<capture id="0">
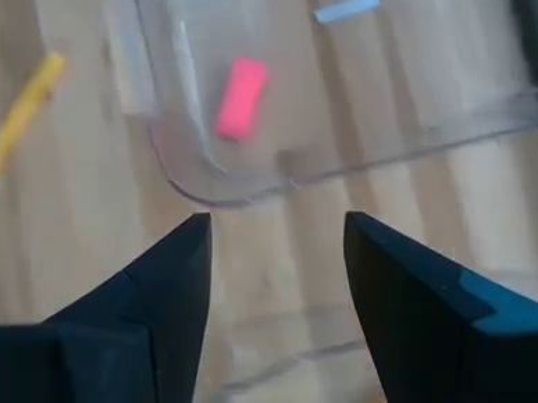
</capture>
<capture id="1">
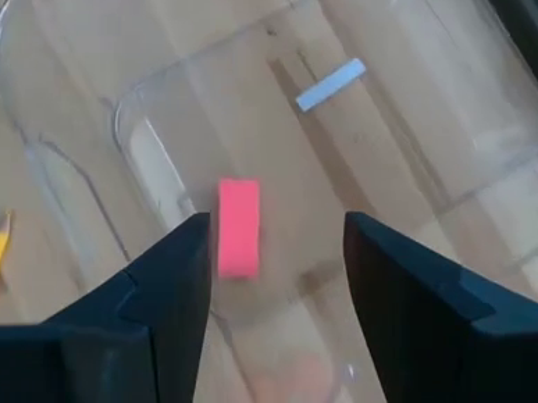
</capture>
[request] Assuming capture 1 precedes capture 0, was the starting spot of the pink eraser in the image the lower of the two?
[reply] yes
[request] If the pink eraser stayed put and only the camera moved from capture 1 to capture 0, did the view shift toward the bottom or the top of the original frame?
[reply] the bottom
